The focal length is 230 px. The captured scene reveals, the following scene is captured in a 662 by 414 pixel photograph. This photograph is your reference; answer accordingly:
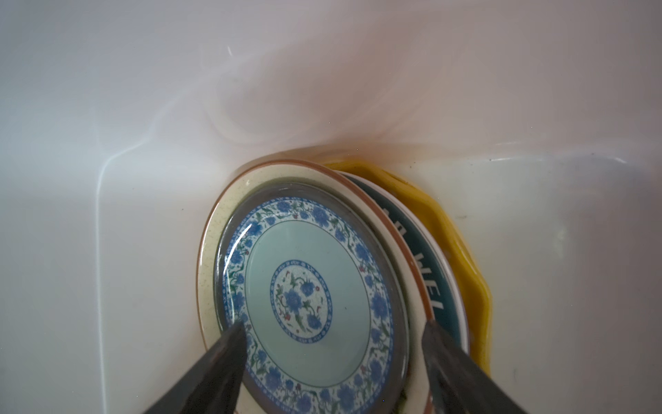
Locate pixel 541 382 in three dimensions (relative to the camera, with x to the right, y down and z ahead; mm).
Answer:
(131, 105, 145)

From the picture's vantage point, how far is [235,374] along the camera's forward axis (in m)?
0.09

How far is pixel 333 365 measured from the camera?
15.3 centimetres

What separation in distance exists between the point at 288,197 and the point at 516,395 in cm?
19.0

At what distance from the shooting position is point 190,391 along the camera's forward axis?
6.2 cm

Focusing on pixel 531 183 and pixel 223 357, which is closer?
pixel 223 357

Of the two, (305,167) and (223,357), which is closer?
(223,357)

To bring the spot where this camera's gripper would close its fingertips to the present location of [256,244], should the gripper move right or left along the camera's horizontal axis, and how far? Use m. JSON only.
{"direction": "left", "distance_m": 0.057}

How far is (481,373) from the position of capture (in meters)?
0.07

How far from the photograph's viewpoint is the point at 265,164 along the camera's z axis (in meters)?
0.15

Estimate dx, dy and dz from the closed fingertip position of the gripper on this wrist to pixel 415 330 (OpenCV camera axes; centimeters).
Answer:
(4.0, 0.7, 1.7)

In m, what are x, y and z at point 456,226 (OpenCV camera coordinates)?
(0.088, 0.015, 0.163)

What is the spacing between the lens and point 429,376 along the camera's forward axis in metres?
0.09

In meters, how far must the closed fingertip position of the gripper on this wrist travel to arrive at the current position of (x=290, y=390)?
0.11

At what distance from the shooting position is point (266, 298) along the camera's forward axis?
0.18 metres

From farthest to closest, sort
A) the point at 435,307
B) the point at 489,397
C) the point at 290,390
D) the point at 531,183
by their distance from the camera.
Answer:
1. the point at 290,390
2. the point at 531,183
3. the point at 435,307
4. the point at 489,397

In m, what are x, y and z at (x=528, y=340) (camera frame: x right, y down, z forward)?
(0.125, 0.081, 0.147)

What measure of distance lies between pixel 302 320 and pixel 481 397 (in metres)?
0.12

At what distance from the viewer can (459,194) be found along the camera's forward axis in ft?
0.53

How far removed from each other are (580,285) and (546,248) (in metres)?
0.02

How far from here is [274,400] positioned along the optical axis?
17.0 cm

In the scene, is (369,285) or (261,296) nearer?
(369,285)

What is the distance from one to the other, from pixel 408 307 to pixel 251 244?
0.12 meters

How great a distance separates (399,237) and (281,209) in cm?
8.2

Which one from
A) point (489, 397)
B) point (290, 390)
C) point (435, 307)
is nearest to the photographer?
point (489, 397)

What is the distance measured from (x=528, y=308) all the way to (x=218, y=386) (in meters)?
0.18

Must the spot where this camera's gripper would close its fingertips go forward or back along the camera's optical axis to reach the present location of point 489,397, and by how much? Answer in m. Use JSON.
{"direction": "back", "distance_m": 0.035}
